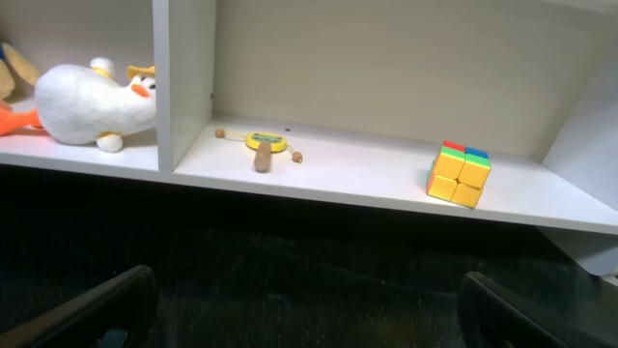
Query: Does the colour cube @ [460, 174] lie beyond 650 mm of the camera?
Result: nope
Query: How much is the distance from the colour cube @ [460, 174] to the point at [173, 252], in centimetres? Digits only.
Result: 30.8
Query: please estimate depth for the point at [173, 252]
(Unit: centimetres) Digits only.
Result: 33.4
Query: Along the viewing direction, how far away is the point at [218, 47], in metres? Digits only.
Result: 0.422
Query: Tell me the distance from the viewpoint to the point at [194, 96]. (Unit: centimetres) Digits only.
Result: 34.5
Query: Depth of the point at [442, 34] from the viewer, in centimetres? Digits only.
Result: 42.5
